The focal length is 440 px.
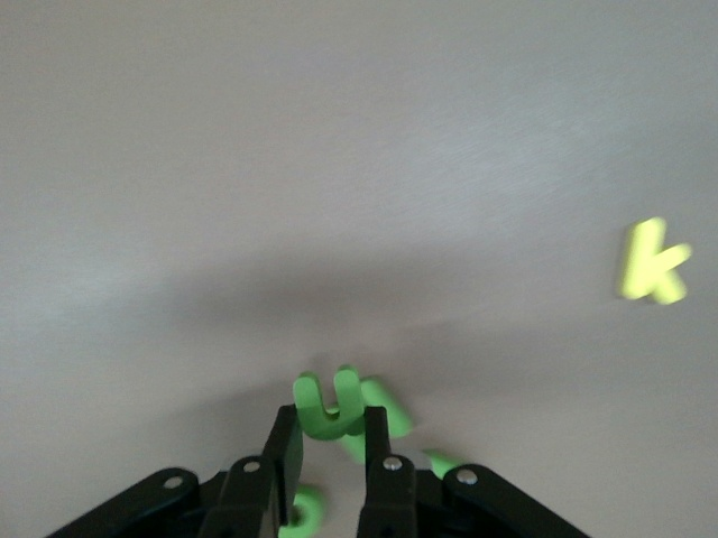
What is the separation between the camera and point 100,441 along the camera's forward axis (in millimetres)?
219

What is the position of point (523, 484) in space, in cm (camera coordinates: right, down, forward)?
(7.6, 10.1, 20.3)

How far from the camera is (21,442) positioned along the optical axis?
0.729 ft

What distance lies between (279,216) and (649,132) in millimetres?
167

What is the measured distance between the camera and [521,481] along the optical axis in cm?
20.3

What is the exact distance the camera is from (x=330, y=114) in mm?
196

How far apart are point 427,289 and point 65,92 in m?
0.196

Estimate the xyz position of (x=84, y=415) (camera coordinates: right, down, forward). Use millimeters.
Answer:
(-140, 73, 218)

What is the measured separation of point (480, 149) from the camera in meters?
0.192

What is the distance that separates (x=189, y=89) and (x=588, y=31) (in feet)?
0.587

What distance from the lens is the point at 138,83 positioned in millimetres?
202

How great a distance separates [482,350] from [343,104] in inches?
5.06

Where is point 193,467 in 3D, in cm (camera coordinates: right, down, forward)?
(-8.4, 9.9, 21.6)

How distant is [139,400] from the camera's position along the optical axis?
0.215 meters

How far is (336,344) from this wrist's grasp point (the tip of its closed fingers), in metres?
0.048

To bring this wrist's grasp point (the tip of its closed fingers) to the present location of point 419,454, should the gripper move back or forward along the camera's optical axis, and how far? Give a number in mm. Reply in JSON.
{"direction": "forward", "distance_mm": 42}

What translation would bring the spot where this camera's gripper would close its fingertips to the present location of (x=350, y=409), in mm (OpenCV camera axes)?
(7, -13, -18)

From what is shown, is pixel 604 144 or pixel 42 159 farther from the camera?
pixel 42 159

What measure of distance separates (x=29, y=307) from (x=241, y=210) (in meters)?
0.121

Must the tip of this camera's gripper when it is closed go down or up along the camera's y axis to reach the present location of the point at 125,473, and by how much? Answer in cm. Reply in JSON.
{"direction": "down", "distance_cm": 4.4}

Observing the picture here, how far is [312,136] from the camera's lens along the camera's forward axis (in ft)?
0.648

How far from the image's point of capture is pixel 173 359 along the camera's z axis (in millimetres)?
212

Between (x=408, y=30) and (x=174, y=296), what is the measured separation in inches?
6.44

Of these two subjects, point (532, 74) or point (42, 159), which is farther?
point (42, 159)
